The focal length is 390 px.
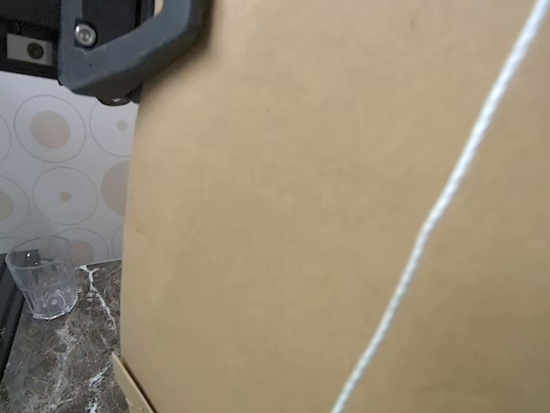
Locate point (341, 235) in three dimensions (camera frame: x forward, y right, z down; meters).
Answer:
(0.090, 0.015, 0.006)

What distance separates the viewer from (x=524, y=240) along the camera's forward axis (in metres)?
0.064

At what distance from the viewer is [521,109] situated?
0.063 metres

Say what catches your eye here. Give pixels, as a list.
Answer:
- string (459, 173)

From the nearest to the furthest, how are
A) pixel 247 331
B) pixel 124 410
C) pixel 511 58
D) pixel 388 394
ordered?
pixel 511 58, pixel 388 394, pixel 247 331, pixel 124 410

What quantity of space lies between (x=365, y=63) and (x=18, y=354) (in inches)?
22.96

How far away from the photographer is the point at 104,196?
2.306ft

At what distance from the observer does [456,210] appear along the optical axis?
0.071 metres

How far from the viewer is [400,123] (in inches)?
3.05

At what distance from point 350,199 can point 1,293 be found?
26.94 inches

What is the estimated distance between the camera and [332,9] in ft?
0.280

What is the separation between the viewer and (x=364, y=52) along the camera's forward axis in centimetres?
8.1

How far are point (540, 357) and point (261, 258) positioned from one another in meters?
0.068

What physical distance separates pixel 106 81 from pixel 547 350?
14.5 centimetres

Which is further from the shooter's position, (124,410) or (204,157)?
(124,410)

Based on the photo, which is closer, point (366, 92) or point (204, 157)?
point (366, 92)

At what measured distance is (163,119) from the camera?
0.452ft

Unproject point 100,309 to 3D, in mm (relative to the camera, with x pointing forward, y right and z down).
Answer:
(576, -263, 146)
